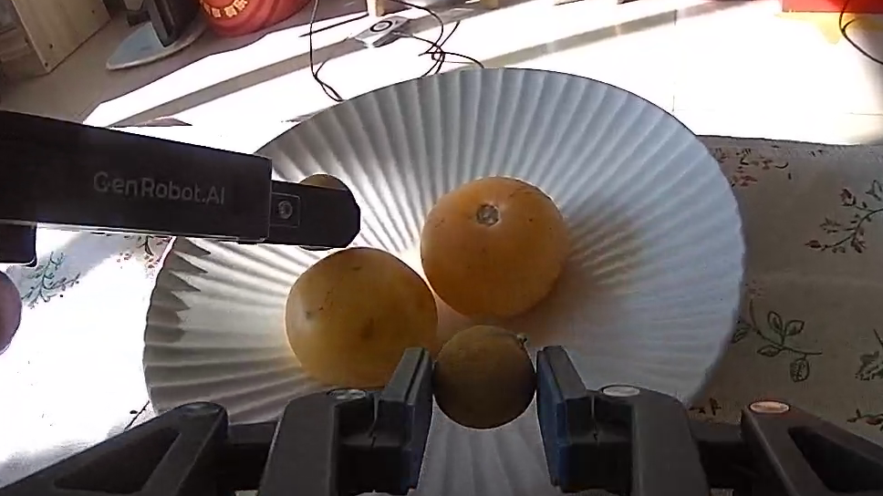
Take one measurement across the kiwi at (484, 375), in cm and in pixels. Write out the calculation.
True span: about 2.1 cm
Edge pixels: (484, 325), (484, 428)
Span in the image = 428 - 325 = 103 px
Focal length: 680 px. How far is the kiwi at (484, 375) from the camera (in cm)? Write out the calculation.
Depth = focal length * true span / span in the image = 680 * 2.1 / 103 = 13.9 cm
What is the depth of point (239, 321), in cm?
23.5
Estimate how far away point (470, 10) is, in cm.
117.8
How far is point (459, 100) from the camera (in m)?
0.295
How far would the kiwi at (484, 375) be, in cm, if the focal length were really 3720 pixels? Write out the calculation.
Depth = focal length * true span / span in the image = 3720 * 2.1 / 103 = 75.8 cm
